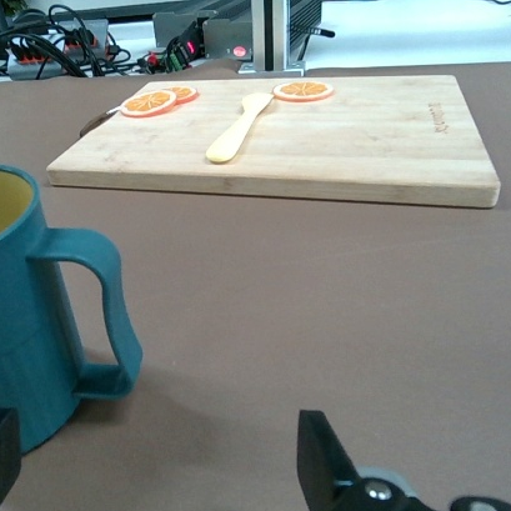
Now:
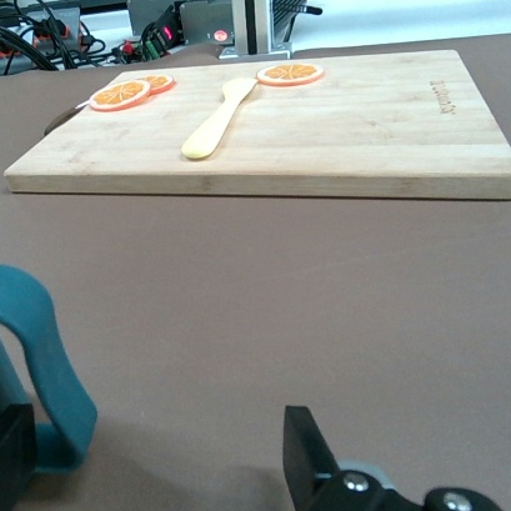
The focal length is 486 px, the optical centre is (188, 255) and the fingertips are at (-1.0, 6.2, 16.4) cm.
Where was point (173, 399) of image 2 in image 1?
[200, 353]
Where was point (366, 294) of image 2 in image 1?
[363, 281]
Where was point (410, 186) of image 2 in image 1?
[403, 193]
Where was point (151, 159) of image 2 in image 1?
[179, 161]
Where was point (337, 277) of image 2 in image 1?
[339, 267]
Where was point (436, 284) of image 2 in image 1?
[421, 274]
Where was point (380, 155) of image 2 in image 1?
[379, 166]
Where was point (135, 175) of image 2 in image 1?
[164, 174]
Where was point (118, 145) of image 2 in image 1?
[148, 148]
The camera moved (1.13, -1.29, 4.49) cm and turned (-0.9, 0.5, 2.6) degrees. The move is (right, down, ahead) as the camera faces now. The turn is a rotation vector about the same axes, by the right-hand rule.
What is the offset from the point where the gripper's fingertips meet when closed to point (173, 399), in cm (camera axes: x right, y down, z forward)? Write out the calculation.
In image 1: (200, 353)
Lens distortion: small
Without the rotation = (200, 353) rotated by (0.9, -0.5, -2.6) degrees = (200, 345)
Parallax in y = 345 - 399 = -54 px
Pixels from centre = 345 - 255 = 90 px
Depth = (focal length * move down - pixels from centre * move ahead) / parallax = (486 * (-1.29) - 90 * 4.49) / (-54) = (-626.94 - 404.1) / (-54) = -1031.04 / (-54) = 19.1 cm
Right of the camera = (x - centre x) * depth / focal length = (173 - 188) * 19.1 / 486 = -0.6 cm
Down from the camera = (y - centre y) * depth / focal length = (399 - 255) * 19.1 / 486 = 5.7 cm
Offset = (right, down, depth) - fingertips = (-0.6, 5.7, 19.1) - (-1.0, 6.2, 16.4) = (0.4, -0.5, 2.7) cm
Between the fingers? no
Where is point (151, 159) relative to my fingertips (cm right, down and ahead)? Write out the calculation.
In image 1: (179, 161)
Lens distortion: small
Without the rotation = (179, 161) rotated by (0.9, -0.5, -2.6) degrees = (170, 154)
Parallax in x = 170 - 151 = 19 px
Pixels from centre = 170 - 188 = -18 px
Depth = (focal length * move right - pixels from centre * move ahead) / parallax = (486 * 1.13 - (-18) * 4.49) / 19 = (549.18 - (-80.82)) / 19 = 630 / 19 = 33.2 cm
Right of the camera = (x - centre x) * depth / focal length = (151 - 188) * 33.2 / 486 = -2.5 cm
Down from the camera = (y - centre y) * depth / focal length = (159 - 255) * 33.2 / 486 = -6.6 cm
Offset = (right, down, depth) - fingertips = (-2.5, -6.6, 33.2) - (-1.0, 6.2, 16.4) = (-1.5, -12.8, 16.8) cm
Between the fingers? no
